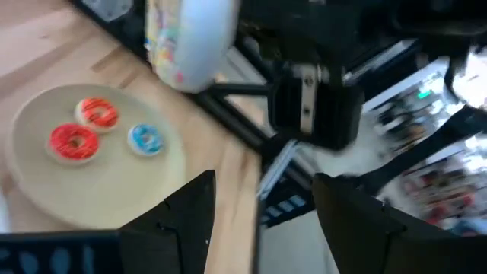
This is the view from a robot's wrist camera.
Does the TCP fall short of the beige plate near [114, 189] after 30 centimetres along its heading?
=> no
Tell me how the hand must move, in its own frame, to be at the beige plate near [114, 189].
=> 17.0 centimetres to the left / 10.4 centimetres down / 16.2 centimetres forward
